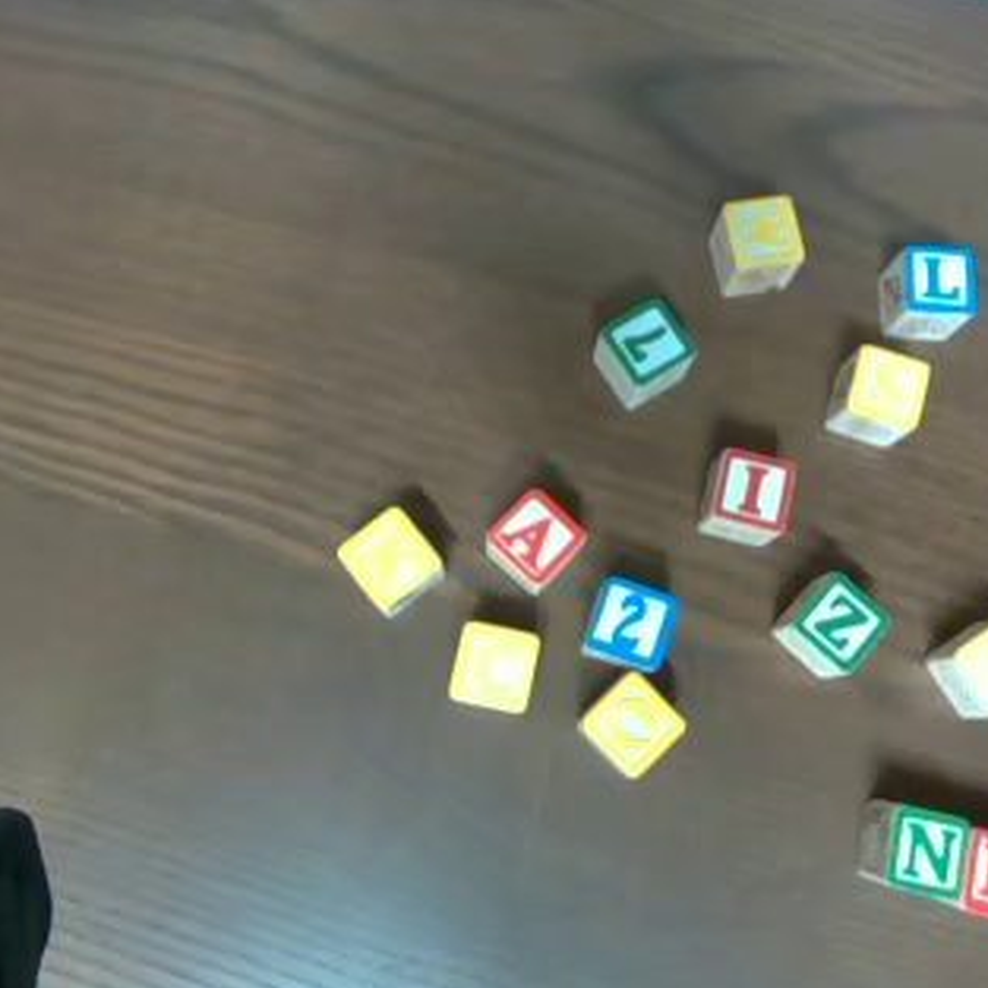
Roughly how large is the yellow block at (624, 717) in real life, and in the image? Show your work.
True size ≈ 3.1 cm
Edge pixels: (603, 696), (661, 754)
Apparent size = sqrt((661 - 603)^2 + (754 - 696)^2) = 82 px
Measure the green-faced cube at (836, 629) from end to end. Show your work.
True size ≈ 3.5 cm
Edge pixels: (797, 596), (867, 656)
Apparent size = sqrt((867 - 797)^2 + (656 - 596)^2) = 92 px
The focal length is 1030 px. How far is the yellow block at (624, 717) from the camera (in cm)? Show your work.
Distance from the camera = focal length * true size / apparent size = 1030 * 3.1 / 82 = 38.9 cm
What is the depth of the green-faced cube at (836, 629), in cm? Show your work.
Distance from the camera = focal length * true size / apparent size = 1030 * 3.5 / 92 = 39.2 cm
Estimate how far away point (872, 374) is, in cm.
42.4
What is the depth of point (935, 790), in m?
0.419
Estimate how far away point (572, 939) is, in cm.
40.1
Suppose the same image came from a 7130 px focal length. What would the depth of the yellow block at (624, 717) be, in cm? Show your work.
Distance from the camera = focal length * true size / apparent size = 7130 * 3.1 / 82 = 269.5 cm
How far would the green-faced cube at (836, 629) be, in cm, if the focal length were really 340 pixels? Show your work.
Distance from the camera = focal length * true size / apparent size = 340 * 3.5 / 92 = 12.9 cm
